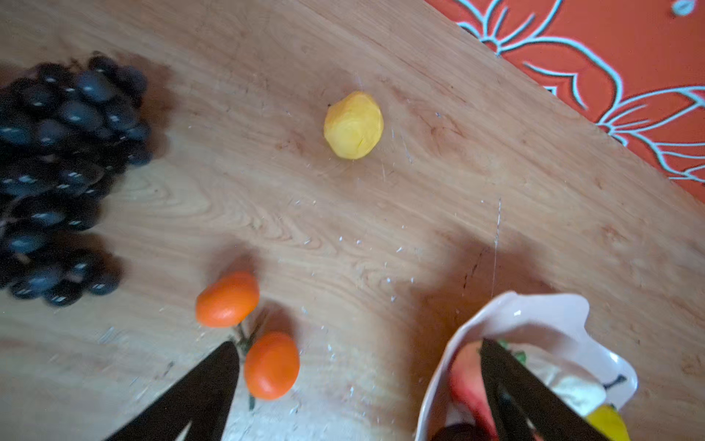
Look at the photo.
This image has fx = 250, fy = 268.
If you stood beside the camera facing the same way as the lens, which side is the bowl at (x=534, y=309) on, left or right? Right.
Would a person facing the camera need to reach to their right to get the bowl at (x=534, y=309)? No.
